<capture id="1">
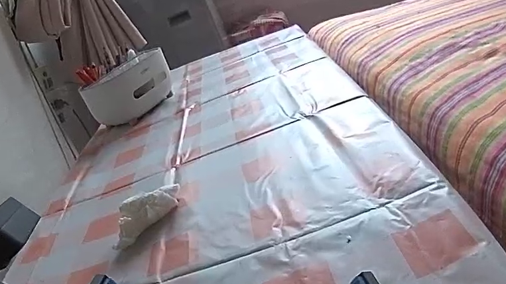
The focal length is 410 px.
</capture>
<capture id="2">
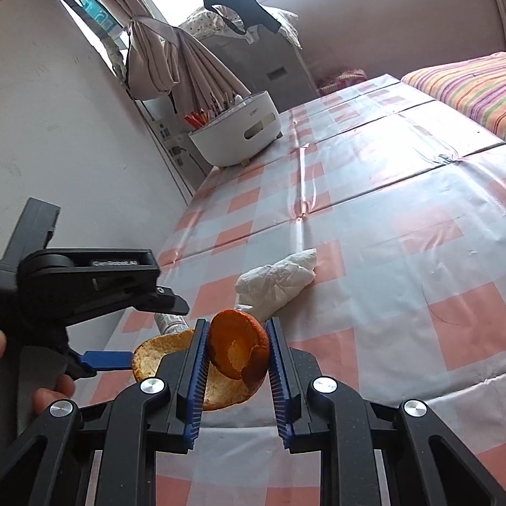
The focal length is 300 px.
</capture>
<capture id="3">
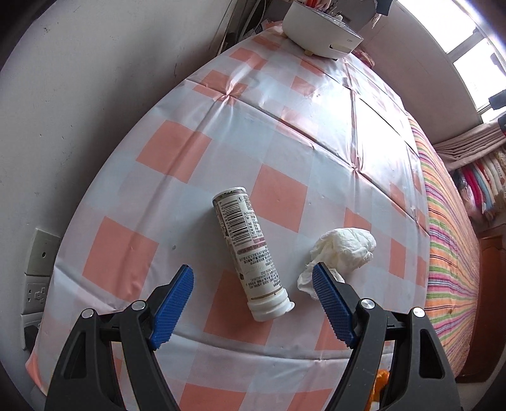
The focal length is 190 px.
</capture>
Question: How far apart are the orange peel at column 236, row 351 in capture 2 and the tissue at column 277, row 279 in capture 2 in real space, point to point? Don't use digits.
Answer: One hundred twenty-nine millimetres

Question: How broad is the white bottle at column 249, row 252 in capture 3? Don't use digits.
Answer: Twenty-six millimetres

